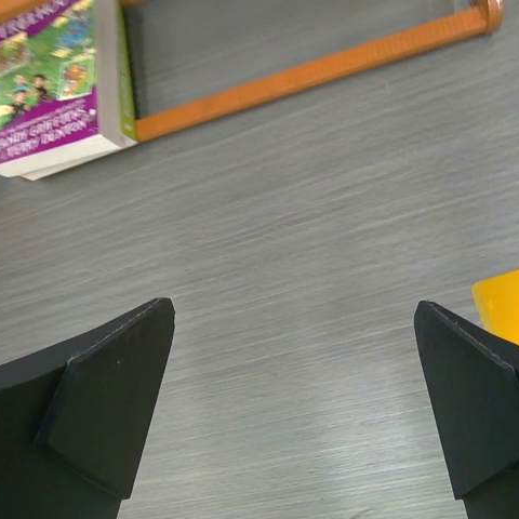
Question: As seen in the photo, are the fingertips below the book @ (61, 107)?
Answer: Yes

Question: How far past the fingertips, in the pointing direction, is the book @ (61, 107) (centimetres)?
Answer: 26.5cm

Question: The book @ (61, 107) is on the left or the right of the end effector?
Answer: Left

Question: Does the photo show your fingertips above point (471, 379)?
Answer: Yes

